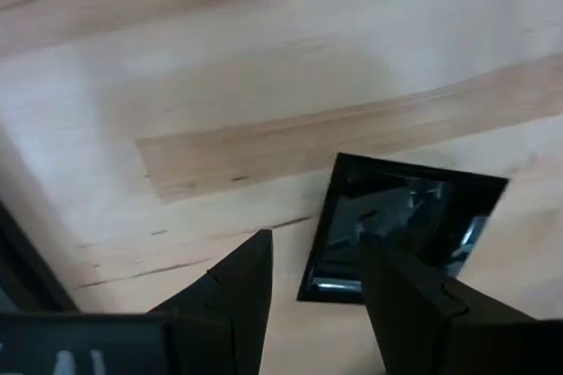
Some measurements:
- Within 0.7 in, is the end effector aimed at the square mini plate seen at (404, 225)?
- no
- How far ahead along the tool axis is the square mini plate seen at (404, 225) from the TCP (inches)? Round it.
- approx. 1 in
